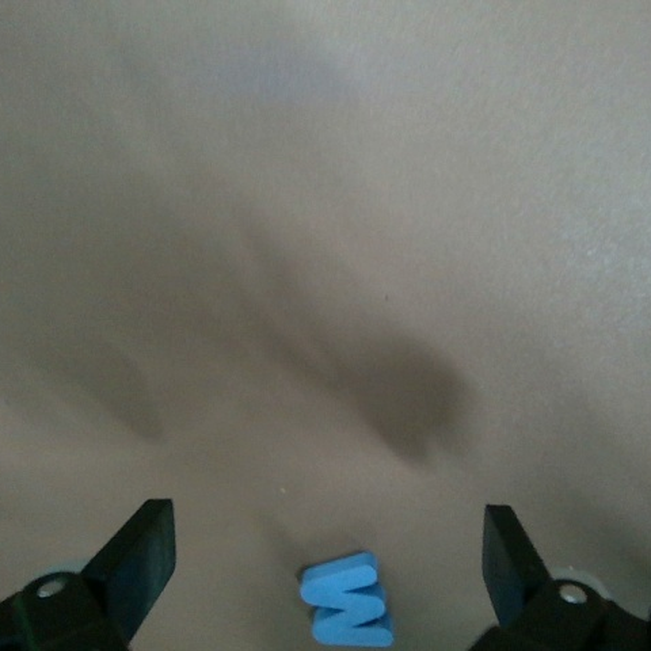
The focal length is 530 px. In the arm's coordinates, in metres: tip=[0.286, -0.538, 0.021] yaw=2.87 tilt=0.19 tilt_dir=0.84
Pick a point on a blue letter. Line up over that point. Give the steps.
Blue letter: pixel (349, 612)
Where the gripper would land: (342, 477)
Offset right in the picture ≈ 0.000 m
Offset up in the picture ≈ -0.057 m
Picture right, in the arm's axes = (cos(yaw), sin(yaw)) = (cos(2.87), sin(2.87)) = (-0.963, 0.268)
Picture up, in the arm's axes = (-sin(yaw), cos(yaw)) = (-0.268, -0.963)
Move = offset right * picture right + offset up * picture up = 0.000 * (-0.963, 0.268) + (-0.057) * (-0.268, -0.963) = (0.015, 0.055) m
Goal = tip + move = (0.286, -0.538) + (0.015, 0.055) = (0.301, -0.483) m
Length of the move = sqrt(0.015^2 + 0.055^2) = 0.057 m
Lined up to begin with (within 0.02 m)? 0.057 >= 0.02, so no
